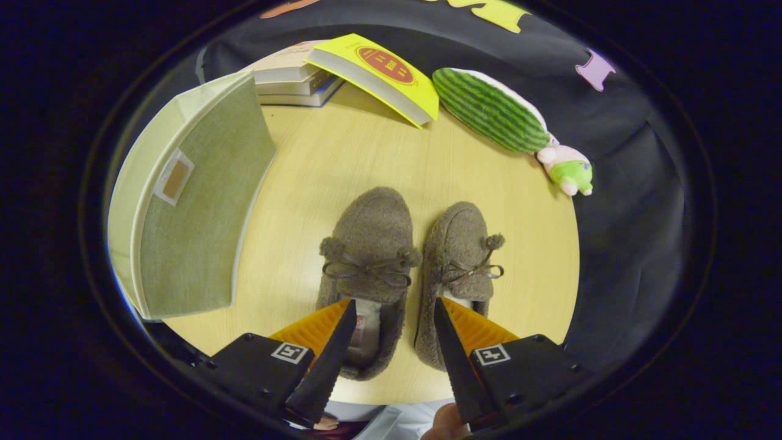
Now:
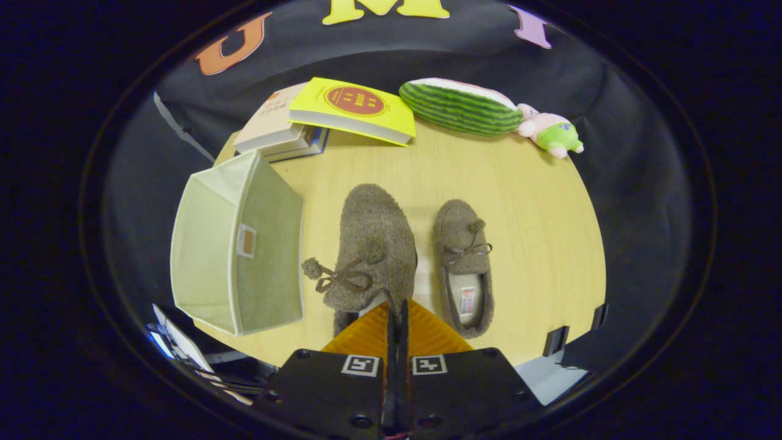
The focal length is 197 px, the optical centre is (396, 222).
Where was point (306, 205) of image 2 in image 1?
[277, 157]
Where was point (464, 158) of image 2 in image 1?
[478, 161]
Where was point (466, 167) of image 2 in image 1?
[478, 171]
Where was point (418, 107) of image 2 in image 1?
[448, 93]
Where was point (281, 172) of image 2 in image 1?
[266, 114]
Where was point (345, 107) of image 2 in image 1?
[374, 65]
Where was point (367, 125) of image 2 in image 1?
[390, 90]
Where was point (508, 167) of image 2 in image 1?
[518, 186]
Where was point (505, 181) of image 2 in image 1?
[512, 199]
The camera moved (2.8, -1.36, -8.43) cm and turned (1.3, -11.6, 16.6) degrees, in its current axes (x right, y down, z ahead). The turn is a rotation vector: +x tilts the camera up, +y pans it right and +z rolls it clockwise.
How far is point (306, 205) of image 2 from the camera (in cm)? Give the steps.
Match in image 1: (277, 157)
Lens distortion: too large to triangulate
Depth ~ 35.4 cm
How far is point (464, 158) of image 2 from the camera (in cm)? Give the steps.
Match in image 1: (478, 161)
Lens distortion: too large to triangulate
Depth ~ 38.6 cm
